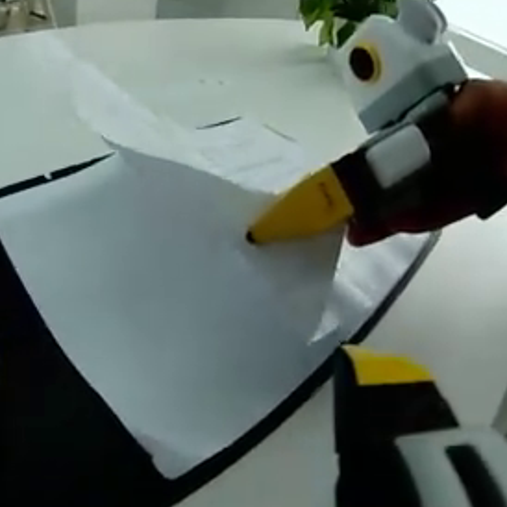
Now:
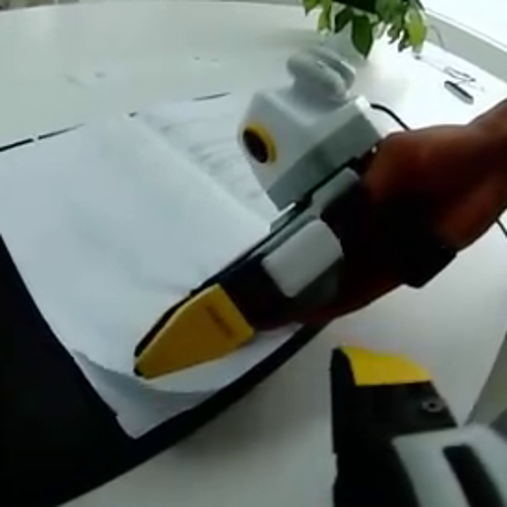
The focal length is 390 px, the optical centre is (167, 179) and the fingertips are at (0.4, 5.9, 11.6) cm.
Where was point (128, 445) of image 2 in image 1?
[164, 486]
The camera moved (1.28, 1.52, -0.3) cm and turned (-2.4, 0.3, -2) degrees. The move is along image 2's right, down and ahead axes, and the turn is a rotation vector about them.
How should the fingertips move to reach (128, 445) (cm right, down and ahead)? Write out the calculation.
Match in image 1: (164, 486)
Lens distortion: too large to triangulate
Estimated depth ≈ 16.8 cm
Right of the camera ≈ -2.0 cm
Down from the camera ≈ 13.8 cm
Offset = (right, down, depth) - fingertips = (-2.0, 13.8, 16.8) - (0.4, 5.9, 11.6) = (-2.4, 7.9, 5.2) cm
Is that point where the fingertips would close? no
